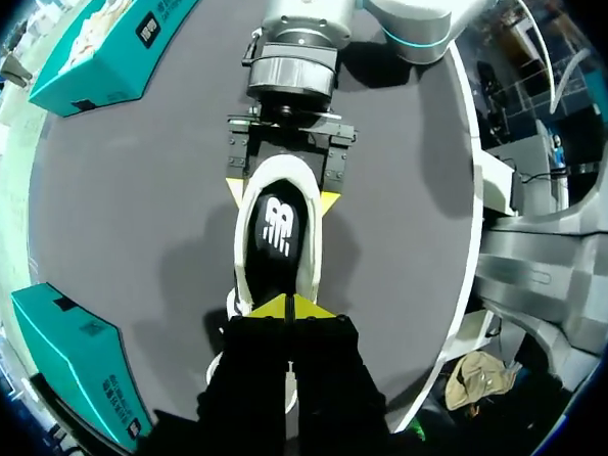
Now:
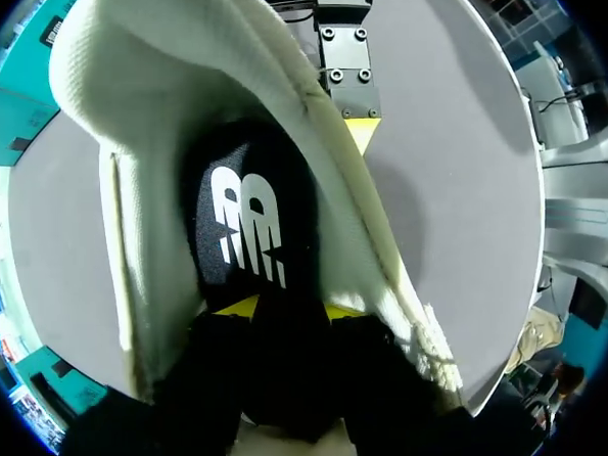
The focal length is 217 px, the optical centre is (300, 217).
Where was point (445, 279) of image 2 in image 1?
[368, 278]
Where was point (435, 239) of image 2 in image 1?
[365, 254]
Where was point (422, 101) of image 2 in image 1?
[378, 178]
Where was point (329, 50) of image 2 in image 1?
[327, 162]
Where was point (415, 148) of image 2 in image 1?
[364, 204]
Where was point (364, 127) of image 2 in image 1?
[331, 197]
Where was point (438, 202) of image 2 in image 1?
[371, 235]
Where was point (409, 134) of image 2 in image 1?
[363, 196]
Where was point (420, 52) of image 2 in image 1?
[391, 144]
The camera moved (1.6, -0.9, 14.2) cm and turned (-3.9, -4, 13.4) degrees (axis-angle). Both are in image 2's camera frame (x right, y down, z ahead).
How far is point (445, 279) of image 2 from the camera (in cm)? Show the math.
Match in image 1: (368, 278)
Lens distortion: too large to triangulate
Estimated depth ~ 14.0 cm
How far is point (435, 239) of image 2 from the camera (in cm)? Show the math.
Match in image 1: (365, 254)
Lens distortion: too large to triangulate
Estimated depth ~ 13.7 cm
